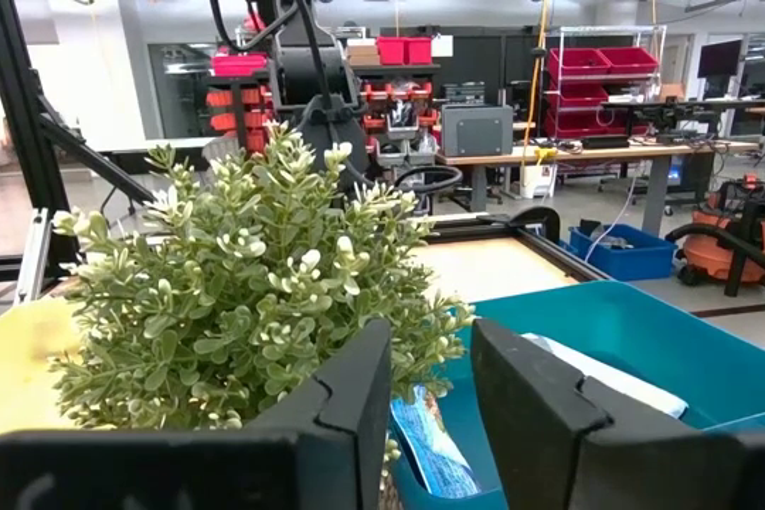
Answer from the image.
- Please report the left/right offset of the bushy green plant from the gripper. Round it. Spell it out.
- Seven centimetres to the left.
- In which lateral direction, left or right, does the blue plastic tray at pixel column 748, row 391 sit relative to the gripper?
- Right.
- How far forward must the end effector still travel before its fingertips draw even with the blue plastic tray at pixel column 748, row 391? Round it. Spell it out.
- Sixteen centimetres.
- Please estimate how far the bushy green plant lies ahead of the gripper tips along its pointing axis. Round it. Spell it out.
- Six centimetres.
